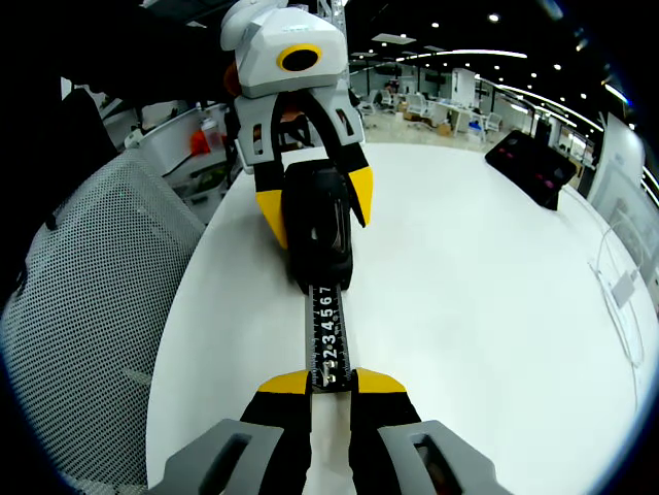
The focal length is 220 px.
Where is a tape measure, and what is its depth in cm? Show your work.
Position in the image: (325, 324)
Endpoints: (309, 340), (346, 337)
Size in pixels = √((346 - 309)² + (340 - 337)²) = 37 px
Physical size ≈ 2.4 cm
Depth = focal length · physical size / size in pixels = 220 · 2.4 / 37 = 14.3 cm
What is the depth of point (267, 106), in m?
0.132
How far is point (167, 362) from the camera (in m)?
0.129
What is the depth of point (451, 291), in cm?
16.4
